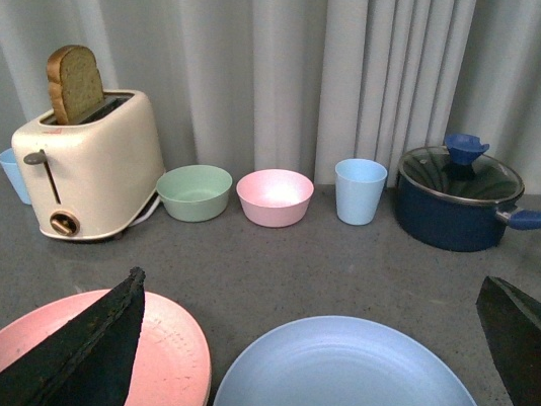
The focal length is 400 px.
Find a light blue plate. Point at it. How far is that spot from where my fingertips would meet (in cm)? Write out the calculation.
Where the fingertips would meet: pixel (306, 287), depth ~ 10.0 cm
Light blue plate: pixel (325, 375), depth ~ 38.9 cm
Ahead = object depth - fingertip depth = 38.9 - 10.0 = 28.9 cm
Right of the fingertips ~ 4.1 cm
Down from the fingertips ~ 15.0 cm
Distance = sqrt(ahead**2 + right**2 + down**2) = sqrt(28.9**2 + 4.1**2 + 15.0**2) = 32.8 cm
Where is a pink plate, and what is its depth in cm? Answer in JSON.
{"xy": [171, 369], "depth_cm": 38.7}
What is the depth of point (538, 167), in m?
0.69
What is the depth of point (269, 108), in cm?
66.1
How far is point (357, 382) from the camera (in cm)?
38.3
